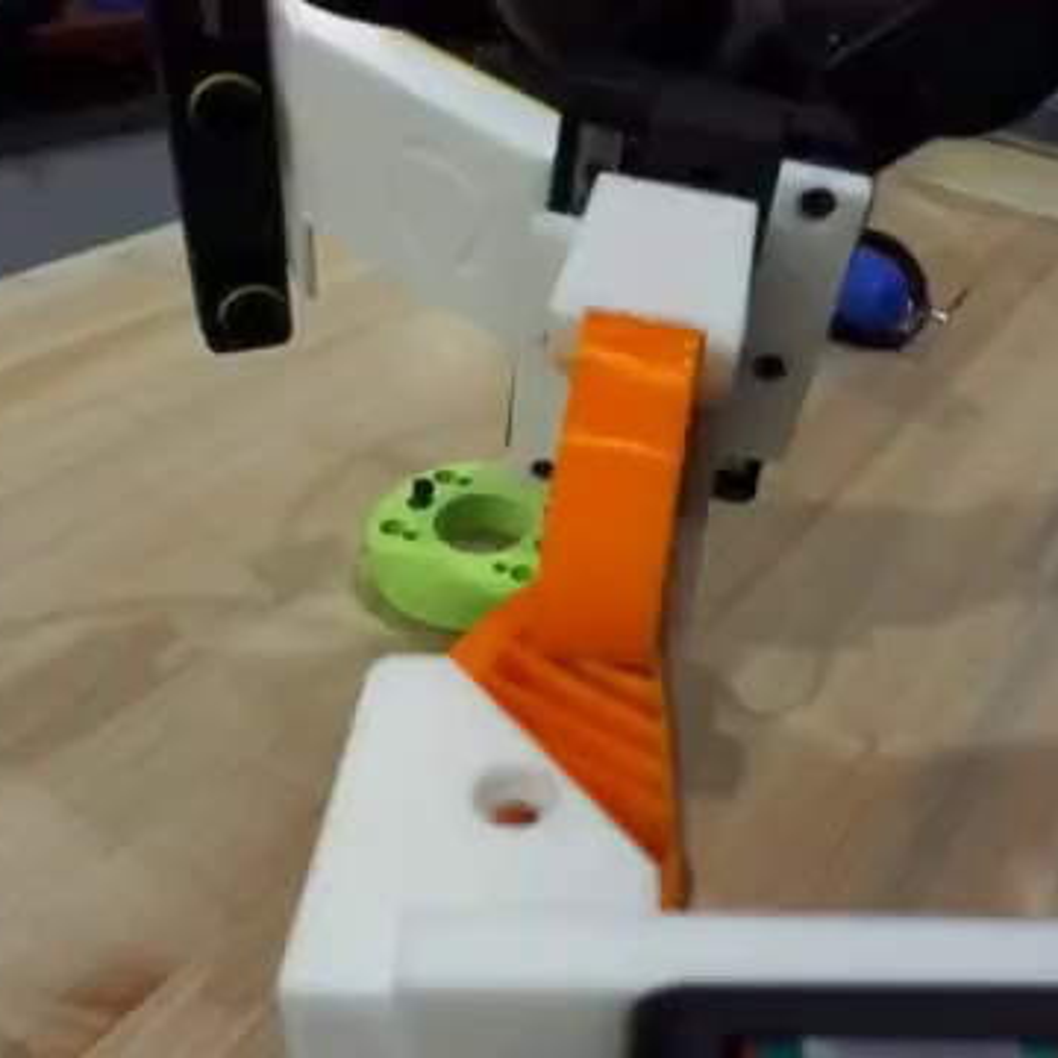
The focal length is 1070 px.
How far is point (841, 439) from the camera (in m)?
0.537
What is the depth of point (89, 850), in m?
0.319
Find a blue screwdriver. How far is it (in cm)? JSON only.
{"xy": [877, 286], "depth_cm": 60.0}
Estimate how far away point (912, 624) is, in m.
0.431
